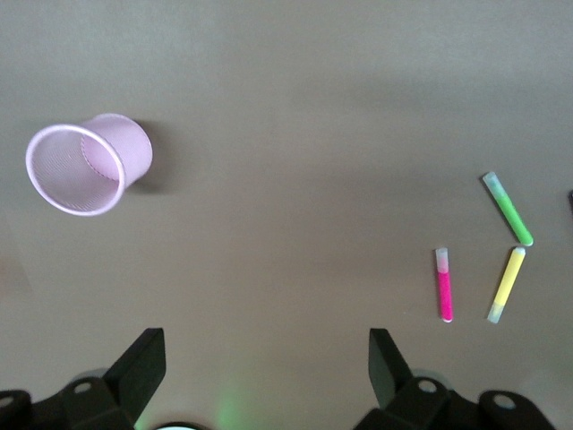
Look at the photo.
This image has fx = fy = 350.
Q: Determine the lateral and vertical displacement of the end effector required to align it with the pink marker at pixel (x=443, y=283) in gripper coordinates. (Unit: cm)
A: 23.8 cm right, then 6.3 cm down
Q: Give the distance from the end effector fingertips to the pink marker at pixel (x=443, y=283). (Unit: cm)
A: 42.1 cm
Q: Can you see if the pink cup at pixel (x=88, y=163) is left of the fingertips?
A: yes
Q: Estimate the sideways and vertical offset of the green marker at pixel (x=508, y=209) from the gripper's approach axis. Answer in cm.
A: 30.3 cm right, then 4.9 cm up
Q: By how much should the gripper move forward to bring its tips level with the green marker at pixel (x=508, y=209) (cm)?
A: 30.3 cm
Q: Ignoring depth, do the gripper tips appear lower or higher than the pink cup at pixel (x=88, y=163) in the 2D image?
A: lower
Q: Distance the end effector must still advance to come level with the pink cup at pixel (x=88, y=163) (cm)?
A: 26.0 cm
